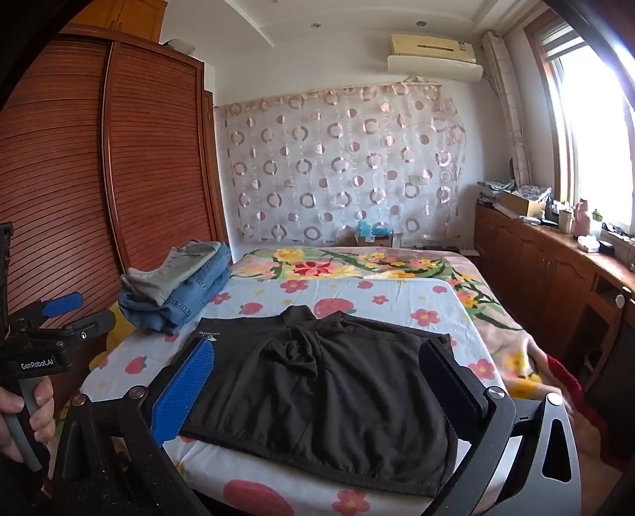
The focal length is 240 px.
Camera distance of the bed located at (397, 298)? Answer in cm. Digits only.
42.3
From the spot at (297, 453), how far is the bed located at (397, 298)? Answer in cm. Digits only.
31.4
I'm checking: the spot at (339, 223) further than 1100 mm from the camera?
Yes.
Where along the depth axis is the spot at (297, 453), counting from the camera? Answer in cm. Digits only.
18.3
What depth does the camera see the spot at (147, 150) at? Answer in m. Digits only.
0.803
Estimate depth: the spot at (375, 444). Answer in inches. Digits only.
7.2
